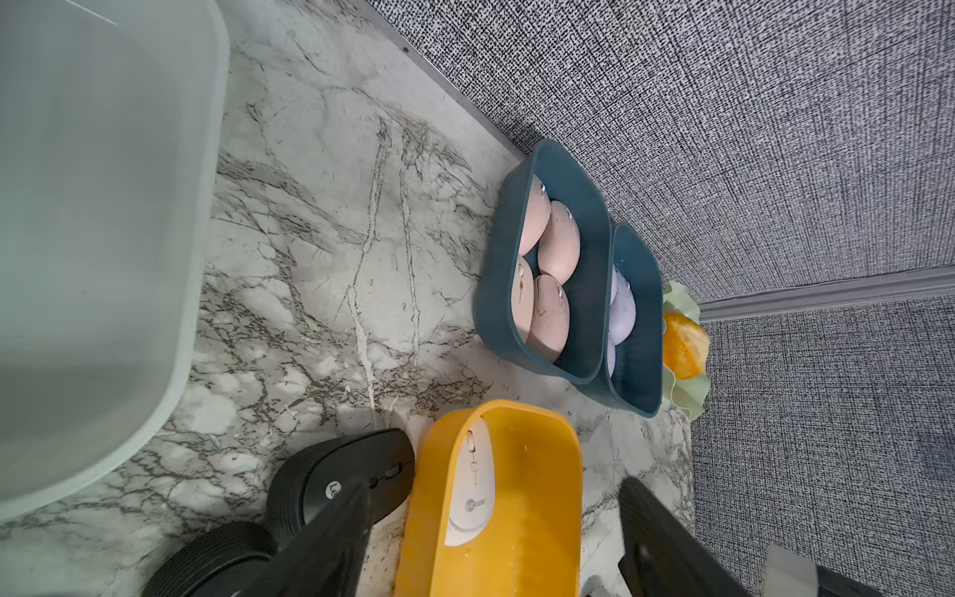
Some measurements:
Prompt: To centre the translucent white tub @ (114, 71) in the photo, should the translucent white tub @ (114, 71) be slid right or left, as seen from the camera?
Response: right

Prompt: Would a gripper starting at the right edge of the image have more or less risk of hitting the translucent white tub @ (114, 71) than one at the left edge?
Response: less

